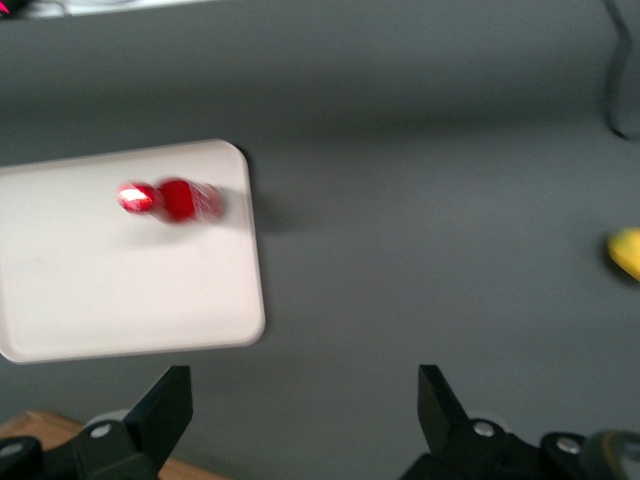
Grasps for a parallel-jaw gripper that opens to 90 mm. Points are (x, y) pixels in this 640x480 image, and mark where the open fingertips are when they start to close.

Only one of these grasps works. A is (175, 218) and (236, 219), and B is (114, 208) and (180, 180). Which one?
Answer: B

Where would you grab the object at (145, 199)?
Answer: [[151, 169], [165, 227]]

